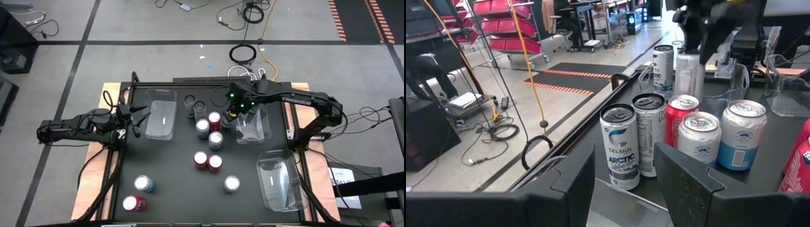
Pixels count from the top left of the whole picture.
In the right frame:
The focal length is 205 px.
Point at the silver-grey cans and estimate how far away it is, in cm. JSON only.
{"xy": [619, 148], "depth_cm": 31.6}
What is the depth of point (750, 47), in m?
0.581
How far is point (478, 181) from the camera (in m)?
1.590
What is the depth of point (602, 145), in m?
0.489
